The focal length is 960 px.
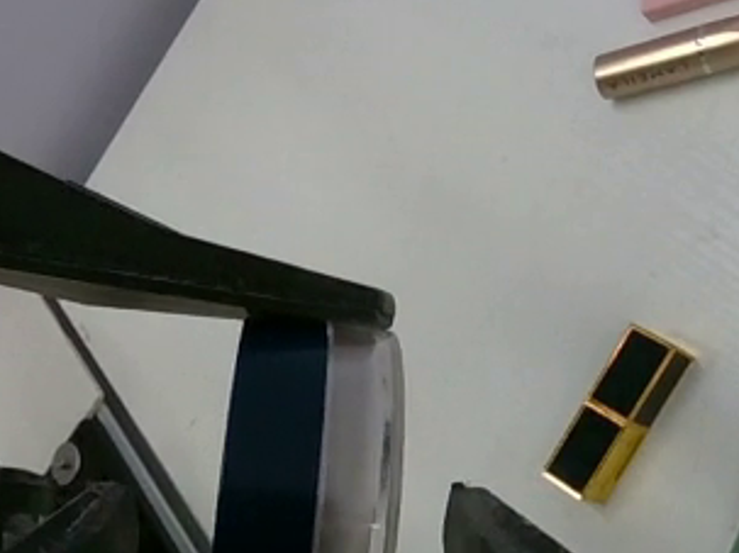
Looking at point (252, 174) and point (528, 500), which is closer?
point (528, 500)

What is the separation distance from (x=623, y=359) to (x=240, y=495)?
0.957ft

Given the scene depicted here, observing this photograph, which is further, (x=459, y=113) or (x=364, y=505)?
(x=459, y=113)

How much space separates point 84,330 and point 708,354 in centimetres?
42.8

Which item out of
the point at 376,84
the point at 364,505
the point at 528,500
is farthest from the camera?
the point at 376,84

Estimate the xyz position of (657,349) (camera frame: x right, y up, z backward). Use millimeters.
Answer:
(116, -30, -401)

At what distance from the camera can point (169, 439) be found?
0.585m

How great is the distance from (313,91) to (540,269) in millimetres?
200

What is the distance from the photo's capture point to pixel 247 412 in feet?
0.488

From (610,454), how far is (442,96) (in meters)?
0.221

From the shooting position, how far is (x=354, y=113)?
56.4 cm

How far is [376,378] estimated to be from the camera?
0.149 m

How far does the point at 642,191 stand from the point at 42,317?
1.456 ft

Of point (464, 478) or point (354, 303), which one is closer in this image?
point (354, 303)

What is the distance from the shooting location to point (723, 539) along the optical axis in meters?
0.383

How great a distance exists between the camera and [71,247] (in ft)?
0.459

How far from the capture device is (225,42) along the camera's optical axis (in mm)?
653

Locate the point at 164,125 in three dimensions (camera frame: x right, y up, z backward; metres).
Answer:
(-0.143, 0.104, -0.669)

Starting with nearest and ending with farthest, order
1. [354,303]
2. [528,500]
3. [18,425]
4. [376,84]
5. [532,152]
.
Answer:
1. [354,303]
2. [528,500]
3. [532,152]
4. [376,84]
5. [18,425]

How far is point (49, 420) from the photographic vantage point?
0.655 meters

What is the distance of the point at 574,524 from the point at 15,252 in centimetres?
33.5

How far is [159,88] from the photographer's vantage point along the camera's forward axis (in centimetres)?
68.4

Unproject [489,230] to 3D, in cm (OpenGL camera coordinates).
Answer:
(5.8, 2.2, -48.8)
